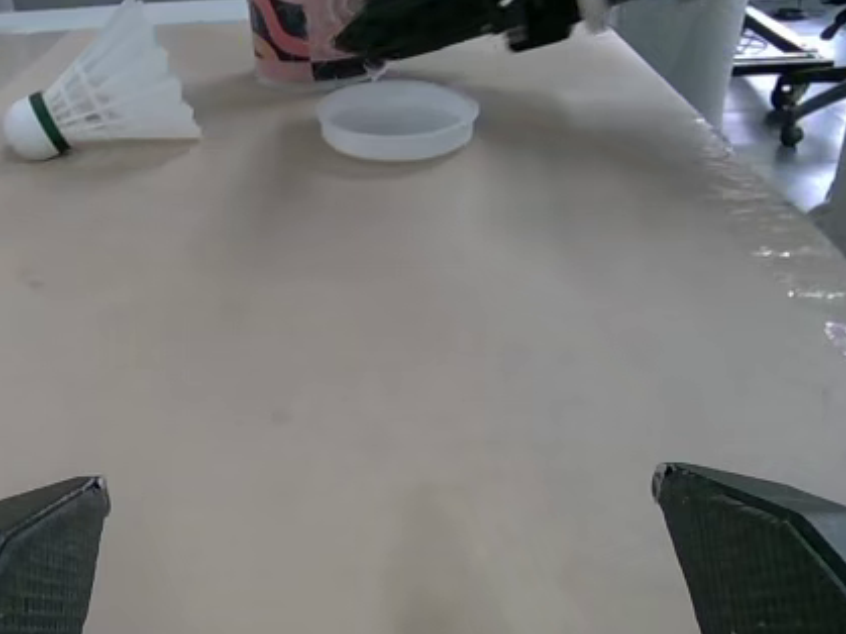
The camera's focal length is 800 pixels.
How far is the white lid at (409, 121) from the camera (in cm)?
36.6
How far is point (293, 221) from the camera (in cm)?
29.9
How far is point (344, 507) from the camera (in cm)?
18.1
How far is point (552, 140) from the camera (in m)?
0.352
